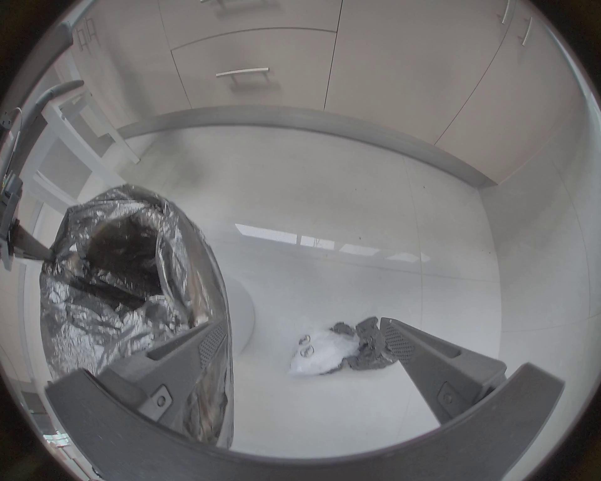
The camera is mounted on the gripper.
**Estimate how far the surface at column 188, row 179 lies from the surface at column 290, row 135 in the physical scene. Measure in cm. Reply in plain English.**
Going straight from the surface at column 290, row 135 to the surface at column 188, row 179 covers 37 centimeters.

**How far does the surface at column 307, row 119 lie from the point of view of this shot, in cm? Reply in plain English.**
The surface at column 307, row 119 has a depth from the camera of 46 centimeters.

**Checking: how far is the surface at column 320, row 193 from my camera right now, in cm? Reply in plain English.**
The camera sees the surface at column 320, row 193 at a depth of 42 centimeters.

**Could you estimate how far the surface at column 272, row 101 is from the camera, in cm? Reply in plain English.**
The z-distance from the camera to the surface at column 272, row 101 is 38 centimeters.

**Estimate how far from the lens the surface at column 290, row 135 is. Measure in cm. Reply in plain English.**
Relative to the camera, the surface at column 290, row 135 sits at a depth of 50 centimeters.

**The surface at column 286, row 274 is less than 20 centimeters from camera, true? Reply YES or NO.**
NO

